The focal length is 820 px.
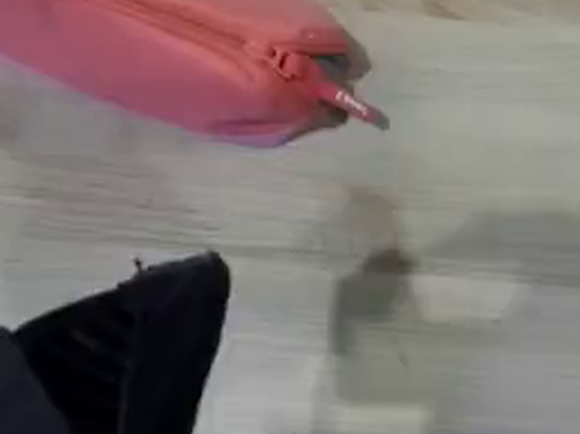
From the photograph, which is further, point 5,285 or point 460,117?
point 5,285

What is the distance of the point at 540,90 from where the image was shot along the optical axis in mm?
419

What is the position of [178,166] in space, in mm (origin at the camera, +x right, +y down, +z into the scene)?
(-58, -27, 445)

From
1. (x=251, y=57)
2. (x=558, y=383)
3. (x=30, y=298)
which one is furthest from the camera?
(x=30, y=298)

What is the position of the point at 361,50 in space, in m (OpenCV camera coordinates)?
(0.038, -0.089, 0.434)

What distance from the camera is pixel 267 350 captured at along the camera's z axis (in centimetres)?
43.2

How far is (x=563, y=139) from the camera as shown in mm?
416

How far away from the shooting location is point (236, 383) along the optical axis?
43.3 cm

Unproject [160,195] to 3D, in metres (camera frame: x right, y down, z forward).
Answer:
(-0.067, -0.011, 0.445)

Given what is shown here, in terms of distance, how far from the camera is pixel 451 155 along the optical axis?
42.4 cm

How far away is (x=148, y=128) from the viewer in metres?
0.449

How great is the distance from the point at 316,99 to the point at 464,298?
131 millimetres

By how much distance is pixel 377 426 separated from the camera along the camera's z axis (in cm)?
42.1

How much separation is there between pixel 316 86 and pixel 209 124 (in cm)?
6.1

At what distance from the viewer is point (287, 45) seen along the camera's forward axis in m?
0.358

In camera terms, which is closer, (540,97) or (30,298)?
(540,97)

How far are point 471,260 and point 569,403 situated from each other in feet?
0.294

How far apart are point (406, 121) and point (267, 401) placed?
0.163 m

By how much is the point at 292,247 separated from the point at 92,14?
148 mm

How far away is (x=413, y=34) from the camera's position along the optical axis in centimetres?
43.1

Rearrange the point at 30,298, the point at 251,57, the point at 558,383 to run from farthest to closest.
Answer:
the point at 30,298, the point at 558,383, the point at 251,57

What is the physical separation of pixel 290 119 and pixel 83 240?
13.5 cm
